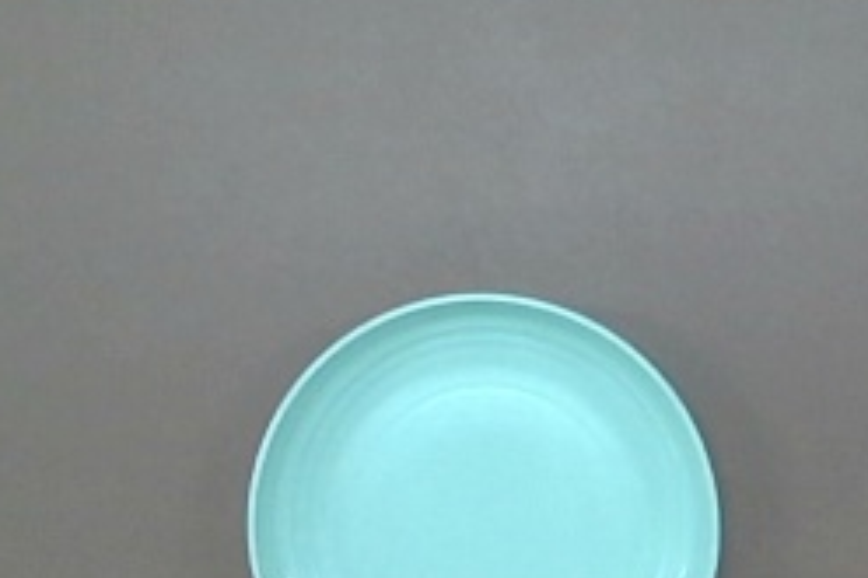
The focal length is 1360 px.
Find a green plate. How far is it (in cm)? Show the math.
Position in the image: (484, 506)
Endpoints: (250, 527), (715, 527)
Size in pixels = 715 − 250 = 465 px
True size ≈ 19.5 cm
Depth = focal length × true size ÷ size in pixels = 1360 × 19.5 ÷ 465 = 57.0 cm
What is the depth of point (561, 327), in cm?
56.2
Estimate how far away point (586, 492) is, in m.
0.585
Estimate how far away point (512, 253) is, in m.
0.577
